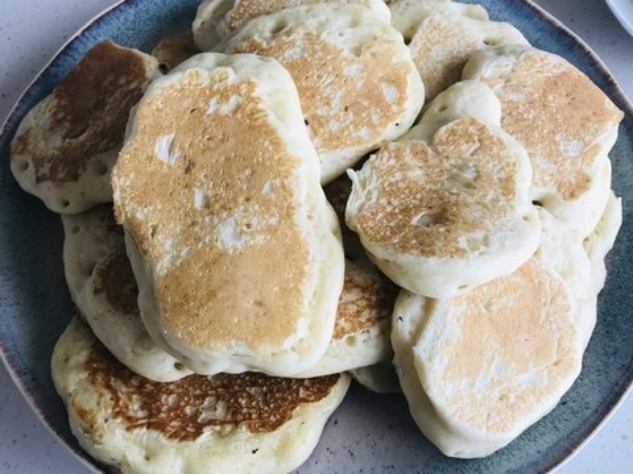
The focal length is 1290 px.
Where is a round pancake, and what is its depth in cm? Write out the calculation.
Location: (228, 219)
Opposite edges: (199, 55), (257, 369)
Size in the image = √((257 − 199)² + (369 − 55)²) = 319 px
Physical size ≈ 12.0 cm
Distance = focal length × physical size / size in the image = 1290 × 12.0 / 319 = 48.5 cm
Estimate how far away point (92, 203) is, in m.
0.532
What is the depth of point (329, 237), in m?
0.485
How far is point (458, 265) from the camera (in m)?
0.473
